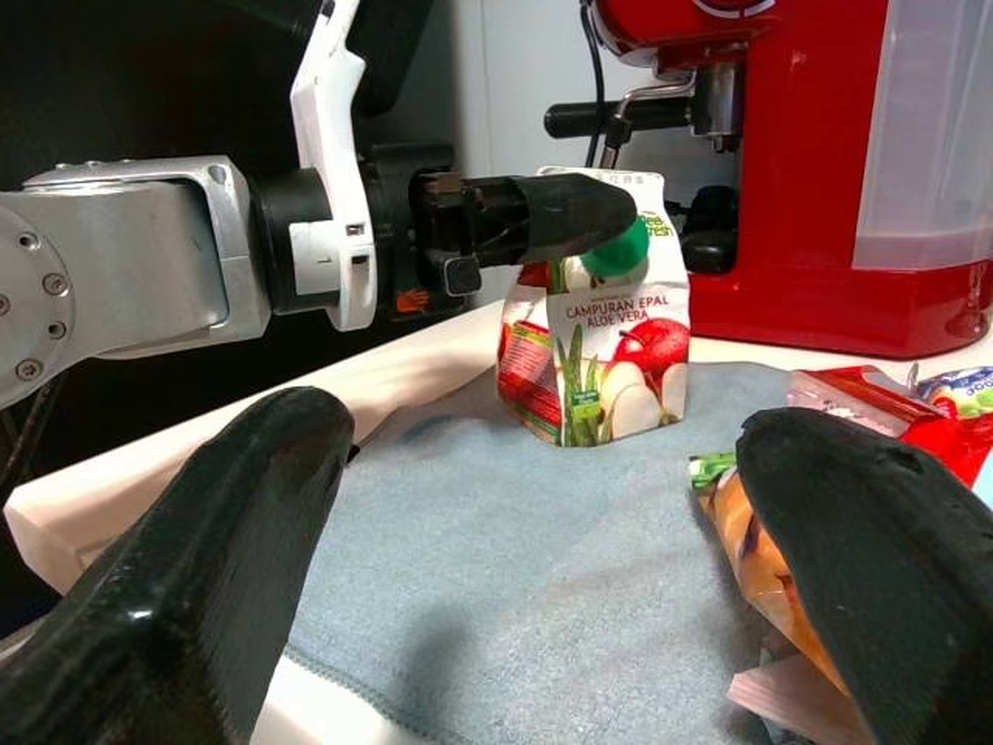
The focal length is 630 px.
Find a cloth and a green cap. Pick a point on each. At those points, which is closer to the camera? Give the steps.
Cloth: at (512, 589), depth ≈ 18.4 cm
Green cap: at (612, 259), depth ≈ 27.3 cm
Comparison: 18.4 < 27.3
Answer: cloth
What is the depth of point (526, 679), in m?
0.15
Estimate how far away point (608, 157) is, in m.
0.44
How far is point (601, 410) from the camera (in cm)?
27.4
